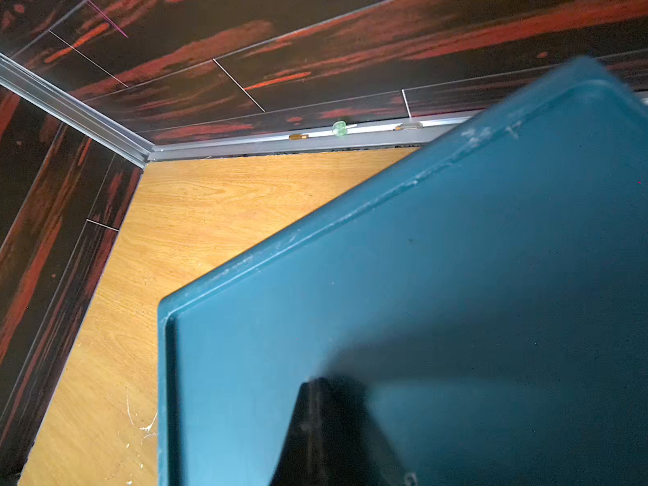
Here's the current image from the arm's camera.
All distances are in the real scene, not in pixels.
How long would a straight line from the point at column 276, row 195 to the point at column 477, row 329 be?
38.5 cm

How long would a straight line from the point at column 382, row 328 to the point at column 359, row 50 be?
30.1 cm

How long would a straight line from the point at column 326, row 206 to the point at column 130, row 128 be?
71.2 cm

